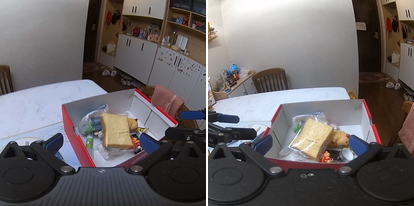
Input: What's the length of the vector from the little orange toy @ (326, 158) to the bread @ (313, 139)?
Output: 6.0 cm.
Input: Which object, the point at (251, 51) or the little orange toy @ (326, 158), has more distance to the camera?
Output: The point at (251, 51).
Input: Please tell me the depth of the point at (300, 27) as seen from the camera.
Output: 110.2 cm.
Input: Looking at this photo, what's the depth of the point at (384, 77)?
Output: 246.7 cm.
